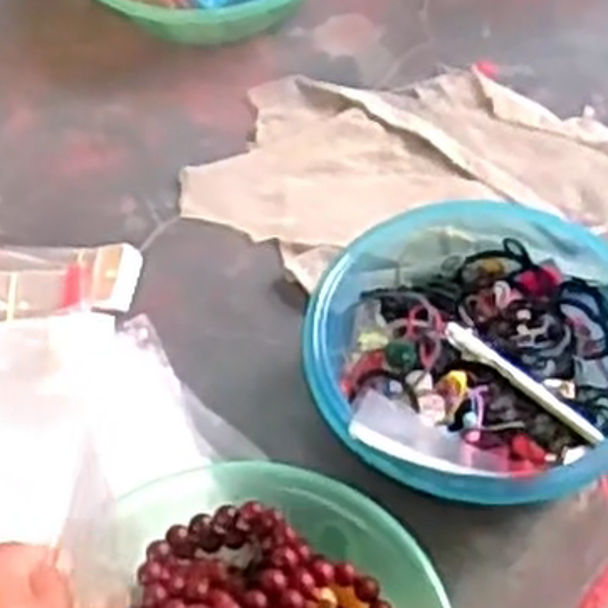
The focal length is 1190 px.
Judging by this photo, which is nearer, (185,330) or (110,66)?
(185,330)

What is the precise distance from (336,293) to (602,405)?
19.1cm

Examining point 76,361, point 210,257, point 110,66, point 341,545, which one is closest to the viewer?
point 341,545

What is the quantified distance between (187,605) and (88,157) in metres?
0.43

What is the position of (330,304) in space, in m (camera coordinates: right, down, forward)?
(0.018, 0.000, 0.795)

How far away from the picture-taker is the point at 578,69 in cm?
102.7

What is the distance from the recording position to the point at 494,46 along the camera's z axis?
1.04 meters

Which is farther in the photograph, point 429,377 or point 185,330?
point 185,330

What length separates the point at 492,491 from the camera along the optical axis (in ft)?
2.39

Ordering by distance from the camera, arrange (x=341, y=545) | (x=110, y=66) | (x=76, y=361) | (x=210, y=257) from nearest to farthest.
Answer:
(x=341, y=545)
(x=76, y=361)
(x=210, y=257)
(x=110, y=66)

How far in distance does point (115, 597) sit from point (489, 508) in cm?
25.2

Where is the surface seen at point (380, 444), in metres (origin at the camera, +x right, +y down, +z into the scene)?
(0.046, 0.084, 0.715)

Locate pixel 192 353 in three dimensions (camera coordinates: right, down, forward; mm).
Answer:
(-77, 34, 832)

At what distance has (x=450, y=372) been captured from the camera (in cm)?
77.3

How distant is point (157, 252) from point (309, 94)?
0.654 ft

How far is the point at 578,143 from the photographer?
0.94 meters

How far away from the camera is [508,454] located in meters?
0.74

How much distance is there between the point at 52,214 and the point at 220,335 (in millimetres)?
185

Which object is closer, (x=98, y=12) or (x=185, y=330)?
(x=185, y=330)

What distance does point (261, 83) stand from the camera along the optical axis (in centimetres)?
99.7

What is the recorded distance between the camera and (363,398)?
30.00 inches

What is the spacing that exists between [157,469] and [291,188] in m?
0.27

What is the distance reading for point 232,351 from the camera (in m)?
0.83
